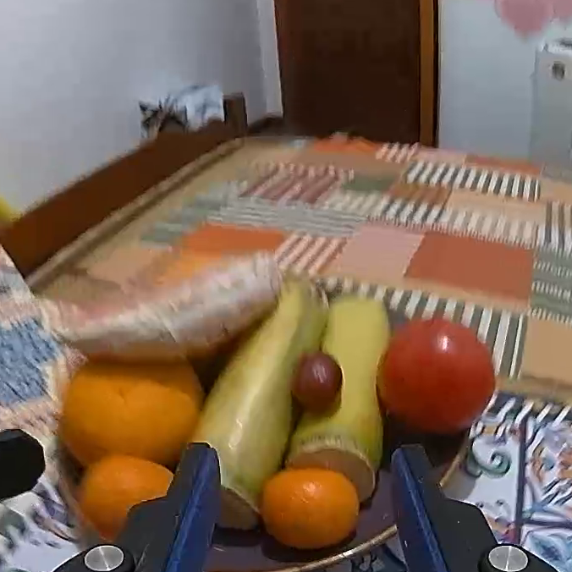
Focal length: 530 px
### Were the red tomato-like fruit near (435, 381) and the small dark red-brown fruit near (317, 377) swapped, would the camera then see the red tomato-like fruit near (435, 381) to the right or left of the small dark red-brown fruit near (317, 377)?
left

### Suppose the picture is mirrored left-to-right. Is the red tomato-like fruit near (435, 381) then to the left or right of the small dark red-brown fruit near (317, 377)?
left

